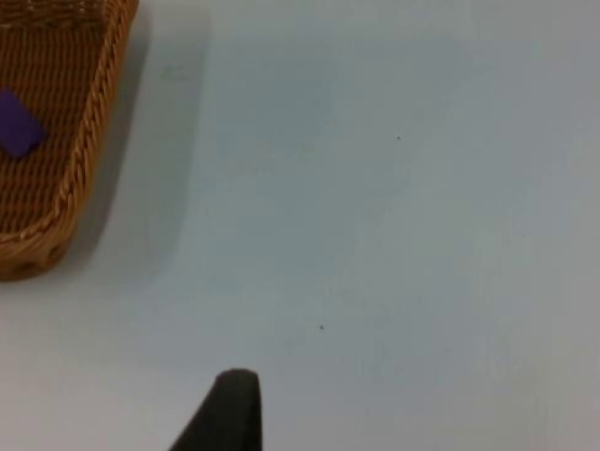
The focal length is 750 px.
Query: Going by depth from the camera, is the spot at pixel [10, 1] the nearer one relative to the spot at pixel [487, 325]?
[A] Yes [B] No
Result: B
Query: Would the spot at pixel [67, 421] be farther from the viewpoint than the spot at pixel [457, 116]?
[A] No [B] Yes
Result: A
